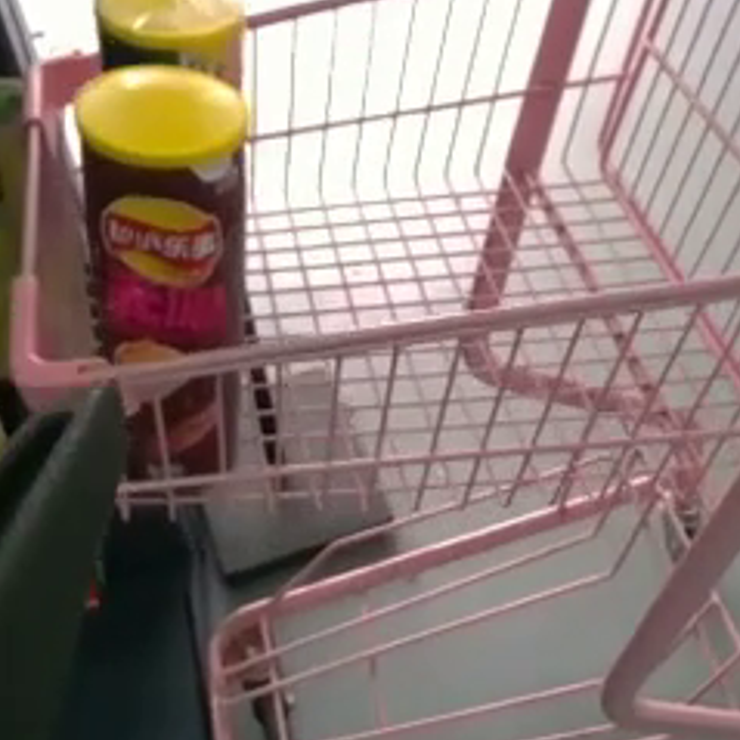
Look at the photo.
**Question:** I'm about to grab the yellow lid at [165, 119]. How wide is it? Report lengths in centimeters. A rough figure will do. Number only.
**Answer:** 7

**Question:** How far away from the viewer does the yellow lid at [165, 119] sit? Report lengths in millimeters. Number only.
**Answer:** 398

